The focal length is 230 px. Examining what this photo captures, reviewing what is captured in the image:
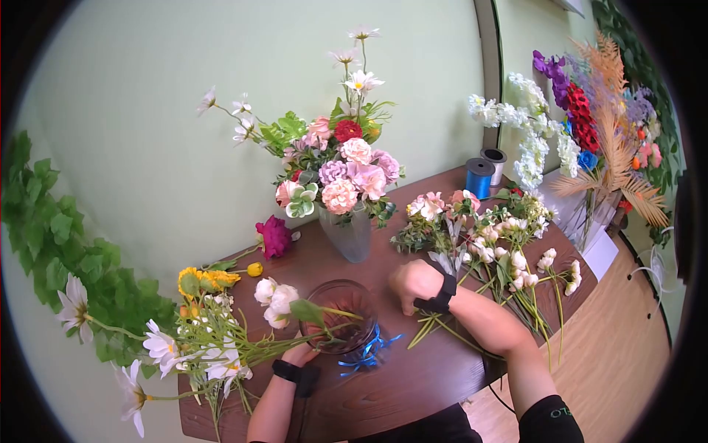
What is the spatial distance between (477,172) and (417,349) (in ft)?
1.493

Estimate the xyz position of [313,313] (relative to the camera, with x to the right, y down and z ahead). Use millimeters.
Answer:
(-34, 92, 222)

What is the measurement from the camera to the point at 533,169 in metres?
0.469

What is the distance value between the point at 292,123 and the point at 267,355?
0.361 meters

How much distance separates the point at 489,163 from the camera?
1.758ft

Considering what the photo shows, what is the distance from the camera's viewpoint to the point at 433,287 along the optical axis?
31.1cm

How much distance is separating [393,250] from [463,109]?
509mm

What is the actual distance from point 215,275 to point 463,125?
0.900m

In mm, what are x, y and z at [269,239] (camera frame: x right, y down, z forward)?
(-217, 41, 610)

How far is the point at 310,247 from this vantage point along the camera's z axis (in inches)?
25.13

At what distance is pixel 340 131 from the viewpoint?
31.2 cm

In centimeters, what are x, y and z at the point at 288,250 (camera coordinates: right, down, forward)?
(-16.8, 7.4, 64.1)

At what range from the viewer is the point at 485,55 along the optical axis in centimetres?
44.9

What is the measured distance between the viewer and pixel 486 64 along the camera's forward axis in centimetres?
46.6

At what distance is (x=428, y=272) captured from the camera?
32.6 centimetres

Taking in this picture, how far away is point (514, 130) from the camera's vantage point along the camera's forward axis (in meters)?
0.602
